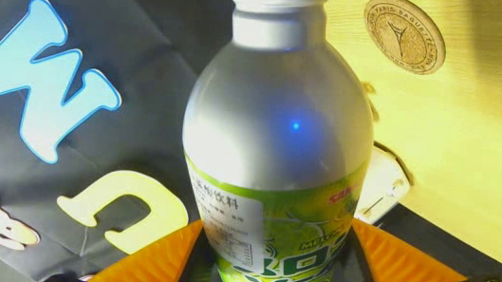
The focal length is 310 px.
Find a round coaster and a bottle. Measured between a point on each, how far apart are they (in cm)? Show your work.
Round coaster: at (406, 34), depth ≈ 27.8 cm
Bottle: at (275, 134), depth ≈ 7.8 cm
Difference in the image plane ≈ 15.0 cm
Depth difference = 27.8 - 7.8 = 20.0 cm
Distance = √(difference in the image plane² + depth difference²) = √(15.0² + 20.0²) = 25.0 cm
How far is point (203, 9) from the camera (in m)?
0.618
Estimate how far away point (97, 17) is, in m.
0.558
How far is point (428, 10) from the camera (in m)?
0.235
